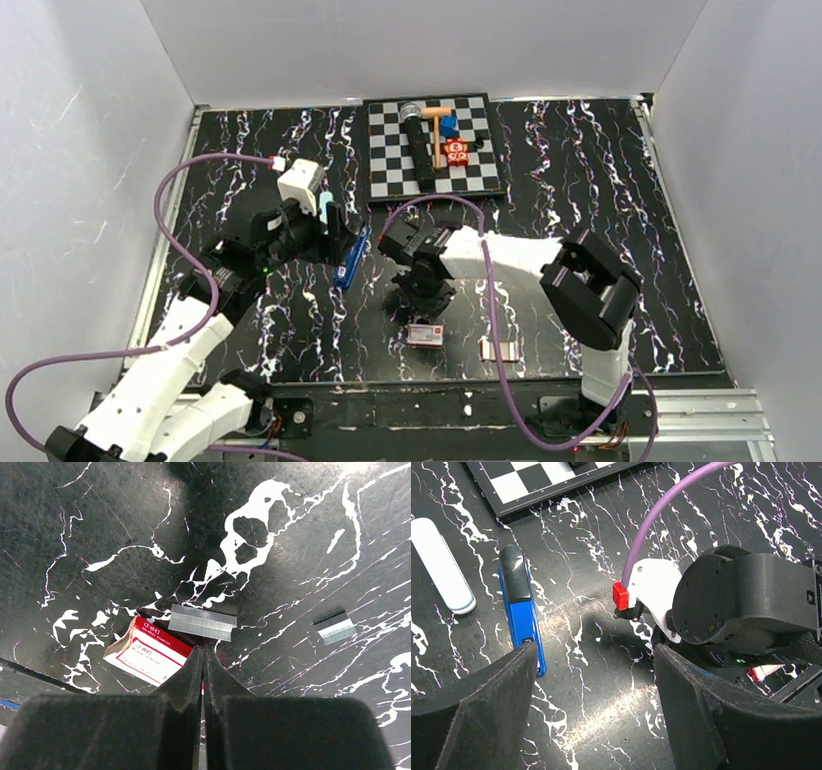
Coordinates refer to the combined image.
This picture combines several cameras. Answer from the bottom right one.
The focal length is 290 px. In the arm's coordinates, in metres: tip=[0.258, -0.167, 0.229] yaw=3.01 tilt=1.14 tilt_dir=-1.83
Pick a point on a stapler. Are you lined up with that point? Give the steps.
Stapler: at (520, 610)
Where the gripper would land if lowered vertically: (551, 672)
Gap right in the picture ≈ -0.042 m
Gap up in the picture ≈ 0.062 m
Picture right, in the arm's axes = (cos(yaw), sin(yaw)) = (cos(3.01), sin(3.01)) = (-0.991, 0.131)
Picture up, in the arm's axes = (-sin(yaw), cos(yaw)) = (-0.131, -0.991)
Move = gap right · picture right + gap up · picture up = -0.042 · (-0.991, 0.131) + 0.062 · (-0.131, -0.991) = (0.034, -0.067) m
Target = tip + move = (0.258, -0.167) + (0.034, -0.067) = (0.292, -0.234) m
Distance to move = √(0.034² + (-0.067)²) = 0.075 m
Lined up (within 0.02 m)? 0.075 ≥ 0.02, so no
